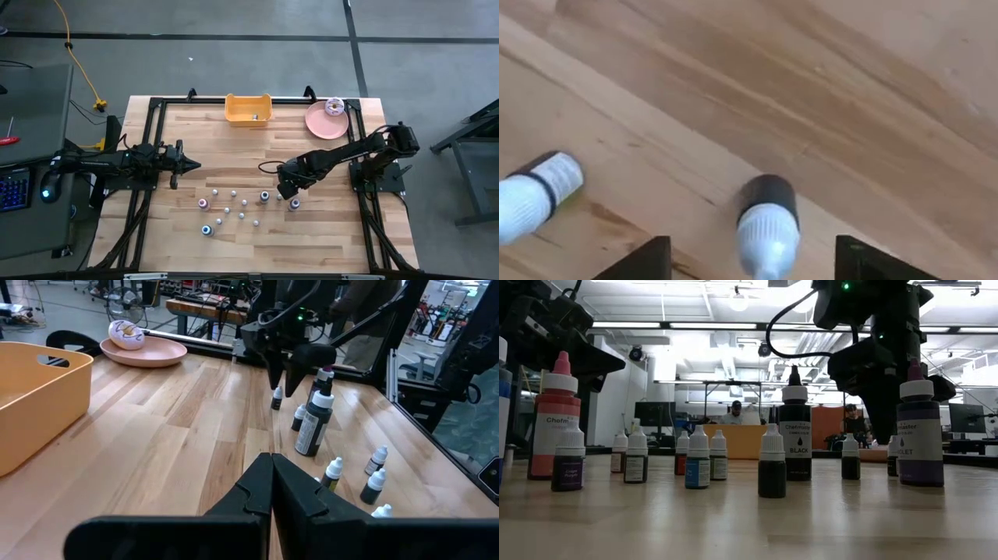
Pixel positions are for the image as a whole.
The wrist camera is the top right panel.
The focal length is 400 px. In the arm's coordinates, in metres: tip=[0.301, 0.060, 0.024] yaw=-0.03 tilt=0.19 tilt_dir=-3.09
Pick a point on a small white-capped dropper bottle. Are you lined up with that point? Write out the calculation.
Small white-capped dropper bottle: at (763, 227)
Spot straight below the gripper: (757, 250)
Error right in the image ≈ 0.001 m
Error up in the image ≈ 0.007 m
Image right, in the arm's axes = (cos(yaw), sin(yaw)) = (cos(-0.03), sin(-0.03)) = (1.000, -0.030)
Image up, in the arm's axes = (-sin(yaw), cos(yaw)) = (0.030, 1.000)
Move = error right * image right + error up * image up = 0.001 * (1.000, -0.030) + 0.007 * (0.030, 1.000) = (0.001, 0.007) m
Goal = tip + move = (0.301, 0.060) + (0.001, 0.007) = (0.302, 0.067) m
Distance to move = sqrt(0.001^2 + 0.007^2) = 0.007 m
Lined up (within 0.02 m)? 0.007 < 0.02, so yes
